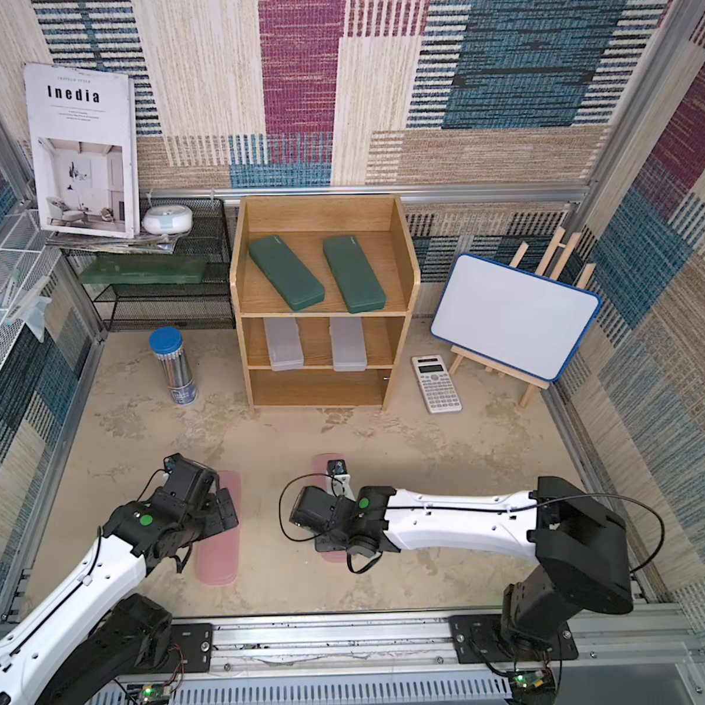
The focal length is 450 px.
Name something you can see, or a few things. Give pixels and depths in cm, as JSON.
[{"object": "white pencil case", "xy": [284, 345], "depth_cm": 93.3}, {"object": "wooden three-tier shelf", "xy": [330, 284], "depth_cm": 85.8}, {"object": "black wire mesh rack", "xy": [123, 307], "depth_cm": 120.8}, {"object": "white calculator", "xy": [436, 386], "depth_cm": 107.6}, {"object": "wooden easel", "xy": [460, 353], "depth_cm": 106.5}]
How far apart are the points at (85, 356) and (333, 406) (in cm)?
70.0
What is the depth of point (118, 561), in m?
0.52
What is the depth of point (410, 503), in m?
0.56
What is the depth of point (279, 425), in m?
1.03
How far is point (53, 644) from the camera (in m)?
0.44
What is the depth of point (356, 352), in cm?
92.1
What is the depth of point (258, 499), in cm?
92.5
